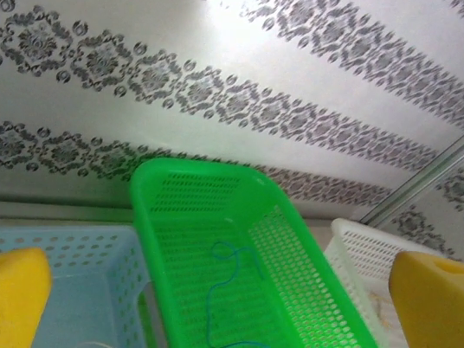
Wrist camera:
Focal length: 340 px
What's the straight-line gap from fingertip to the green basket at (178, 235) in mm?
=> Approx. 416 mm
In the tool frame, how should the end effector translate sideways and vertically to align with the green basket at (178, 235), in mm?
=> Left 58 mm; down 266 mm
